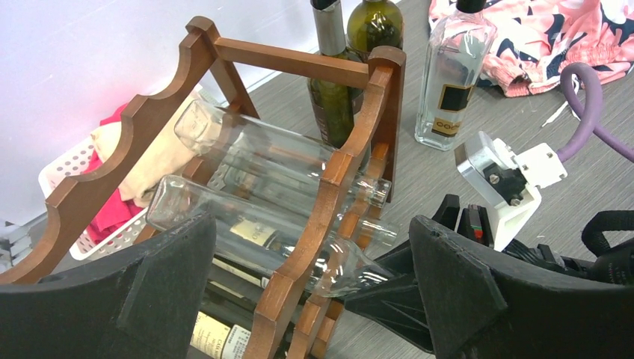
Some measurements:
From the camera's view, does putting your hand on the left side of the wine bottle located at (336, 99) and pushing move the wine bottle located at (336, 99) toward the black-and-gold label located at (456, 93)?
(a) no
(b) yes

(b)

If a robot misplaced the black-and-gold label located at (456, 93) onto the wine bottle located at (336, 99)'s location, which direction in the image fixes it, right or left?
(a) right
(b) left

(a)

Would the rack located at (210, 51) mostly fit inside a crop of the image's right half?
(a) yes
(b) no

(b)

